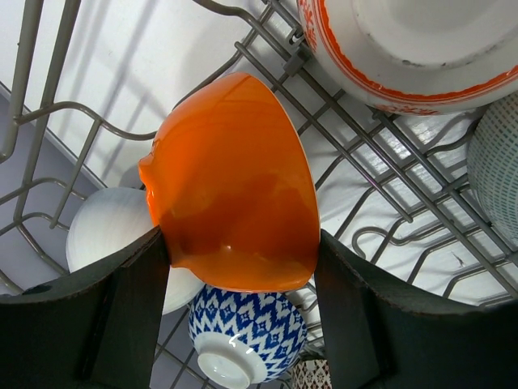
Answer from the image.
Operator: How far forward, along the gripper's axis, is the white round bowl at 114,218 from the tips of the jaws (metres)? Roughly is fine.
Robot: ~0.04 m.
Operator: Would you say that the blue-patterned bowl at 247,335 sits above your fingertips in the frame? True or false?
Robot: False.
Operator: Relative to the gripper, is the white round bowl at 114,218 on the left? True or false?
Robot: True.
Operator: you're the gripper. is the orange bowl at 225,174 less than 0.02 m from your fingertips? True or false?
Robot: False.
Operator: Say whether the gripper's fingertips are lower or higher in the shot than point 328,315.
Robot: Higher.
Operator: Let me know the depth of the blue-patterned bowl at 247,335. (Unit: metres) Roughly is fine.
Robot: ~0.25 m.
